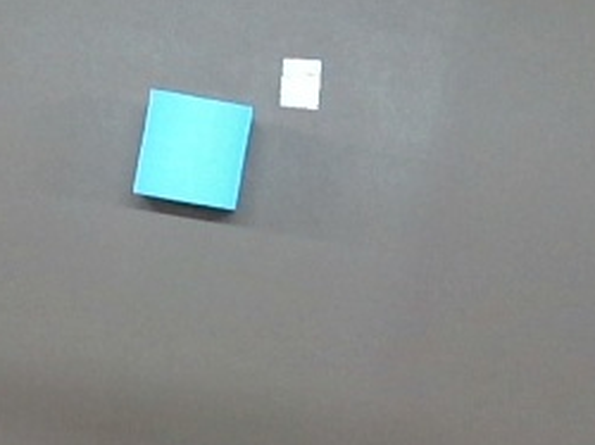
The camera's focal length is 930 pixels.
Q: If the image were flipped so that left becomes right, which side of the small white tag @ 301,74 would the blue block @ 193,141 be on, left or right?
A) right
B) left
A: A
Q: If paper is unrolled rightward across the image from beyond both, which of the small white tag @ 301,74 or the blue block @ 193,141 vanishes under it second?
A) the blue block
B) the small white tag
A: B
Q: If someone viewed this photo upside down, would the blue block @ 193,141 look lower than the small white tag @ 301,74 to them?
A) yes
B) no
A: B
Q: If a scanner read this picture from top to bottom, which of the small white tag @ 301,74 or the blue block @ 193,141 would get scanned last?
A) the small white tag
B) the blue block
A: B
